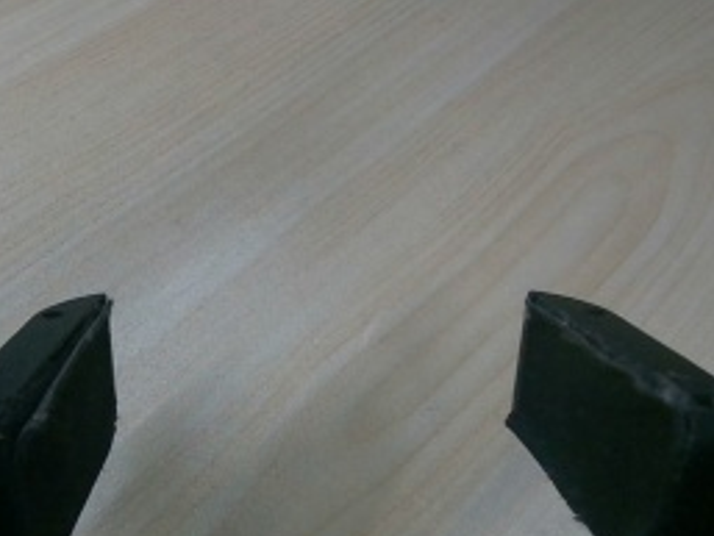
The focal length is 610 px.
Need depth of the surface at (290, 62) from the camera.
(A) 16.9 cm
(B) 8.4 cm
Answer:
A
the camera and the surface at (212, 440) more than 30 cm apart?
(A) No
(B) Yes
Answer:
A
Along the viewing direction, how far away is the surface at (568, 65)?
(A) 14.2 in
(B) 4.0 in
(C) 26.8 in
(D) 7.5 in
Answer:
D
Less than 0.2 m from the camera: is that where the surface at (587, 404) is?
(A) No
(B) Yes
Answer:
B
